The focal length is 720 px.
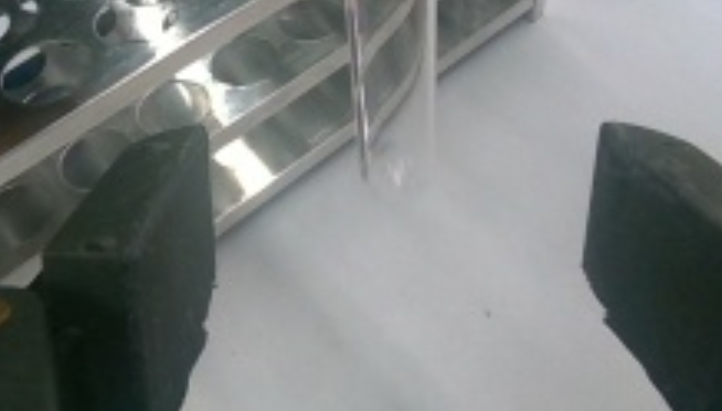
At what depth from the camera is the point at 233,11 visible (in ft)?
0.522

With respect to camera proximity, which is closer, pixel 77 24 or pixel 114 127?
pixel 77 24

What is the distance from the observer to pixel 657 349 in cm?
9.0

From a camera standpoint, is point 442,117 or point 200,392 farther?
point 442,117

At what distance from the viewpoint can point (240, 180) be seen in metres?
0.205

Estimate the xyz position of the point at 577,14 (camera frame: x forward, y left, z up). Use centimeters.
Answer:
(25.4, -7.7, 6.8)

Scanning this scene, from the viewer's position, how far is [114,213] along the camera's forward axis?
8.2 cm

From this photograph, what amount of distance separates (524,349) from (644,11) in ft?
0.452

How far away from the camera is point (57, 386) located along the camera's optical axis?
64 mm

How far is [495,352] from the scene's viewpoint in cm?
18.5

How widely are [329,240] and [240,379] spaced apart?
0.047 m

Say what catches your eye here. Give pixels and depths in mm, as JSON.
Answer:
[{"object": "shiny metal rack", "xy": [61, 38], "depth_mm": 158}]

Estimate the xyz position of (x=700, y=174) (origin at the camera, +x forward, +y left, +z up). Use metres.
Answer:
(0.088, -0.041, 0.004)

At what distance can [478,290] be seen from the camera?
0.196 m

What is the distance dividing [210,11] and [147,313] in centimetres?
9.9

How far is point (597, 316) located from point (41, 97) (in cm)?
14.3

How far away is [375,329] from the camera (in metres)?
0.191

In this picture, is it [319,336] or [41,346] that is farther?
[319,336]
